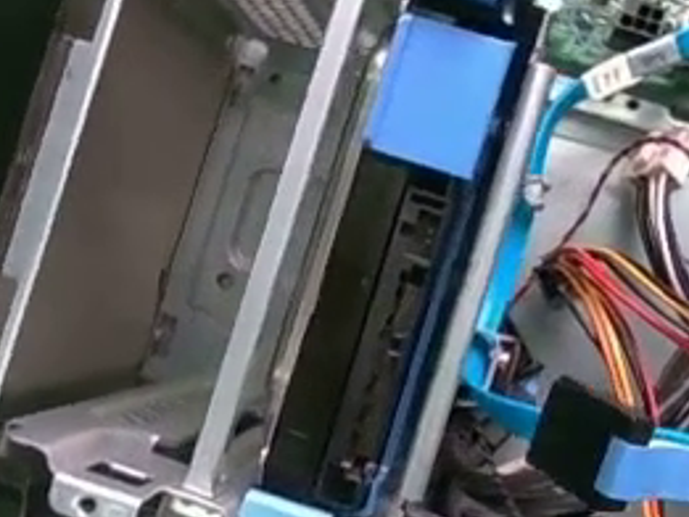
Prompt: Estimate how far point (3, 457) lies from the disk at (407, 270) in the physical scene. Give it in millimetres.
Response: 81 millimetres

Prompt: Under 500 millimetres from the camera, the disk at (407, 270)?
Response: yes

Prompt: Compare the depth of point (3, 457) and point (661, 93); which is closer to the camera?
Response: point (3, 457)

Prompt: Estimate the real-world distance between point (452, 48) and point (407, 14). Give it in millimetres.
Response: 10 millimetres

Prompt: Is point (386, 502) or point (600, 141) the nearer one?
Response: point (386, 502)

Prompt: the depth at point (281, 346) (millimetres)?
Response: 203 millimetres

Prompt: how far between point (281, 346) and point (661, 93)
Give it in millimetres.
Response: 181 millimetres

Prompt: Give me the depth of point (407, 14). Give it in millimetres.
Response: 191 millimetres

